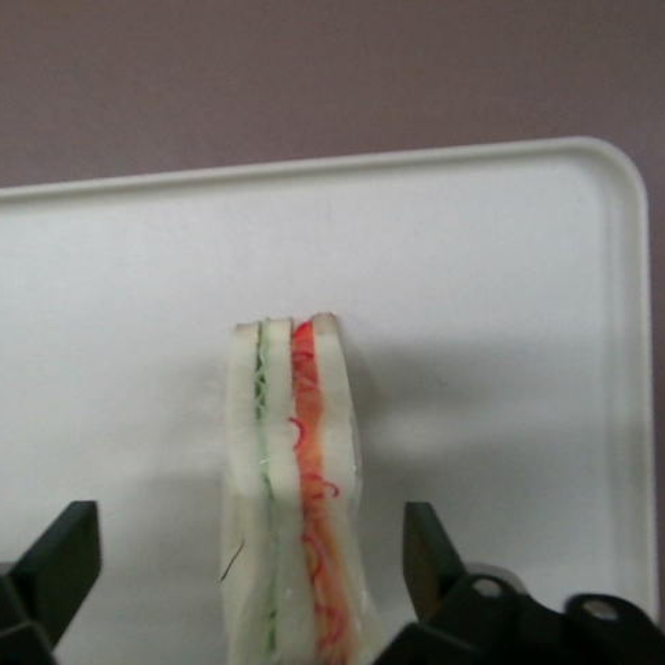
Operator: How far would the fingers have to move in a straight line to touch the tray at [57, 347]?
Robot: 5.4 in
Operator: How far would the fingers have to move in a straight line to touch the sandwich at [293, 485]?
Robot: 0.6 in
